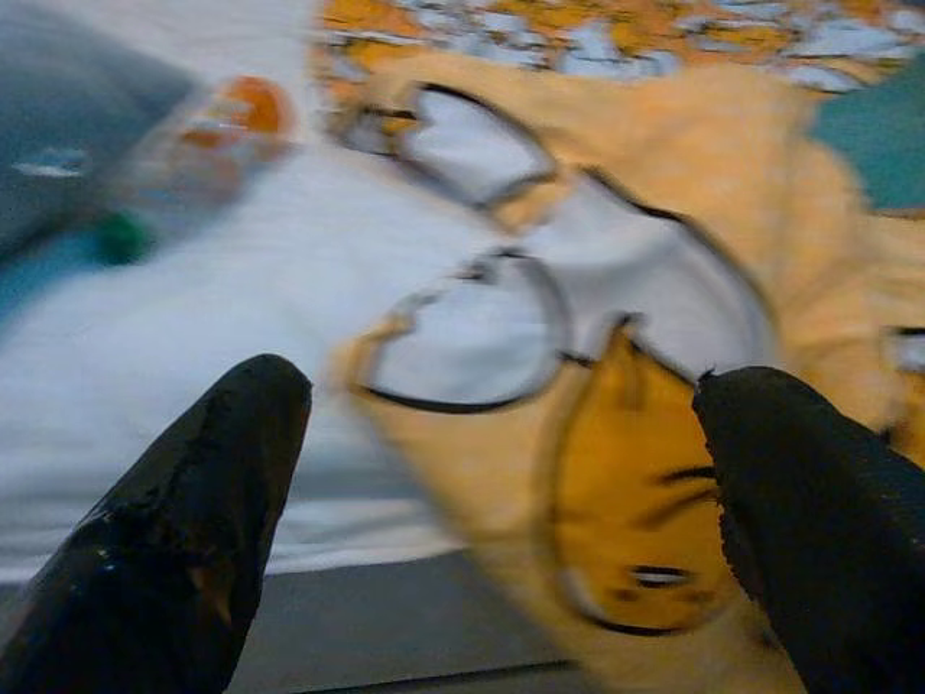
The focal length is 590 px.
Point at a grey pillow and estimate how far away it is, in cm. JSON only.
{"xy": [81, 97], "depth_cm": 31.5}
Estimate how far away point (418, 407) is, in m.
0.29
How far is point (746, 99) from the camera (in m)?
0.31
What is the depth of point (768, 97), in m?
0.31
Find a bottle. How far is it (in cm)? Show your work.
Pixel: (200, 162)
Edges: (156, 133), (221, 208)
Span in the image = sqrt((221 - 156)^2 + (208 - 133)^2) = 99 px
Actual span ≈ 6.6 cm
Depth = focal length * actual span / span in the image = 590 * 6.6 / 99 = 39.3 cm
